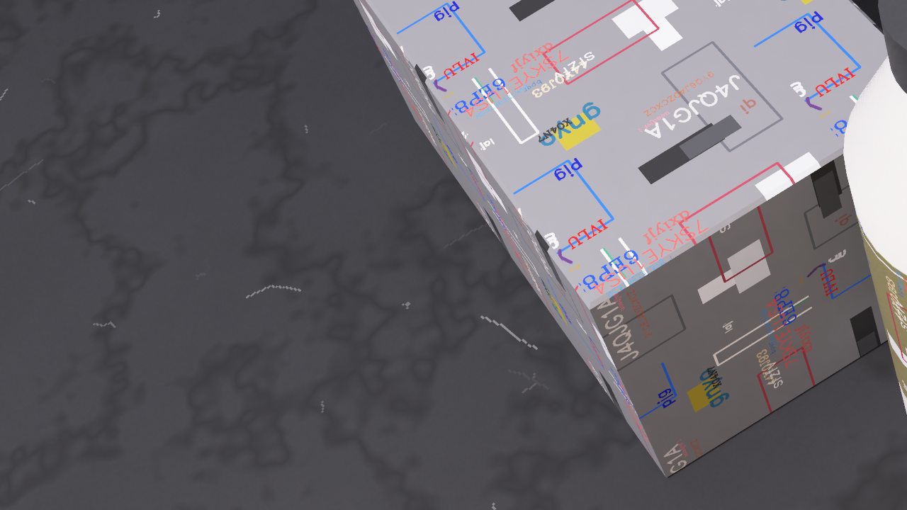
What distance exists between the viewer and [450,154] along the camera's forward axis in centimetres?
45.7

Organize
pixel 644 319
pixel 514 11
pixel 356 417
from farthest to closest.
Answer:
1. pixel 356 417
2. pixel 514 11
3. pixel 644 319

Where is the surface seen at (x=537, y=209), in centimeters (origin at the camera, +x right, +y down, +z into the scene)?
(1.6, -0.9, 38.2)

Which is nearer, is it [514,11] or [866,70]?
[866,70]

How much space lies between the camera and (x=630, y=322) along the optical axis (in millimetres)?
373

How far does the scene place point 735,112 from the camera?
1.248ft

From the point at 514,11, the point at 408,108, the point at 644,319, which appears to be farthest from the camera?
the point at 408,108

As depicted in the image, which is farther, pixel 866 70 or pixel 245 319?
pixel 245 319

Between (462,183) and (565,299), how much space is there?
0.273 ft

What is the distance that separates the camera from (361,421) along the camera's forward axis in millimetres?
448

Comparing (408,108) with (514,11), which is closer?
(514,11)

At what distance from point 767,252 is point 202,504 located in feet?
0.490

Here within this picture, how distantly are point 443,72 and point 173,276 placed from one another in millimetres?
115

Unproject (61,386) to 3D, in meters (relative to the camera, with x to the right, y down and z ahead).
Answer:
(-0.097, 0.032, 0.483)

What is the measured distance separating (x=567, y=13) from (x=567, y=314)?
0.206ft

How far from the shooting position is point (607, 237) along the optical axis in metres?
0.372

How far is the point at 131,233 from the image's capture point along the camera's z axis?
50.6cm

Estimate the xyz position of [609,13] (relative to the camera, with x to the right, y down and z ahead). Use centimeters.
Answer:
(3.2, -5.0, 40.6)

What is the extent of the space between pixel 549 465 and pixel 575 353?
29mm

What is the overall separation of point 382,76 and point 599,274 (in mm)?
158

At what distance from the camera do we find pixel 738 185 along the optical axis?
37.0 centimetres

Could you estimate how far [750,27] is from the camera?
392 mm

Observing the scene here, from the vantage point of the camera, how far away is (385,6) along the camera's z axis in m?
0.428
